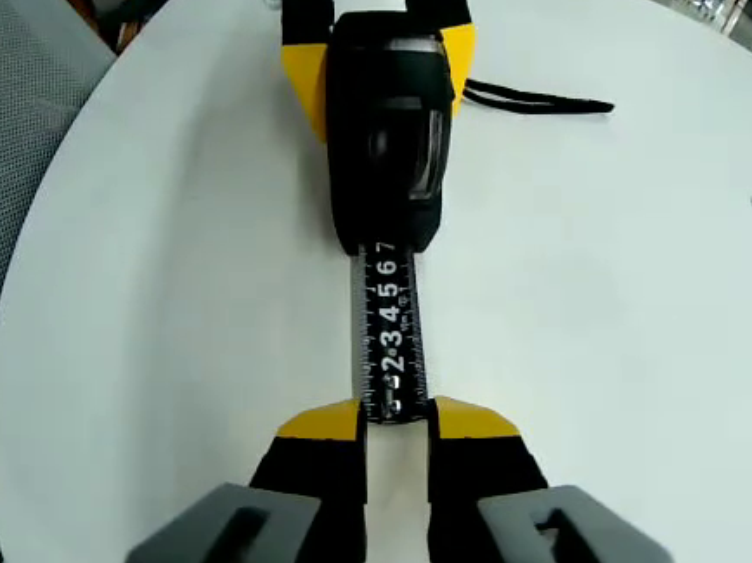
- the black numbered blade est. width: 22 mm
